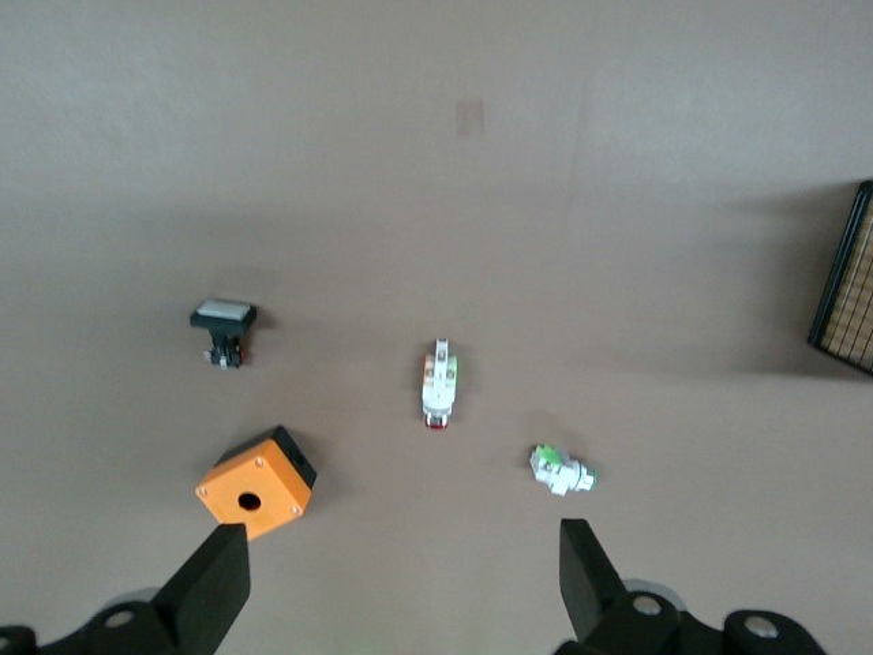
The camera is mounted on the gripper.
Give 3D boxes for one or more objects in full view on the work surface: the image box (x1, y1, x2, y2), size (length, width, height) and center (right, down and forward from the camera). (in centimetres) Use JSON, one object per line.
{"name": "white electrical connector", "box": [421, 340, 457, 430], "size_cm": [8.0, 2.9, 3.6], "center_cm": [0.3, 5.4, 50.4]}
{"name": "white green pneumatic fitting", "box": [529, 445, 597, 495], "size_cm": [6.9, 3.1, 3.8], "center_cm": [12.6, 14.4, 53.1]}

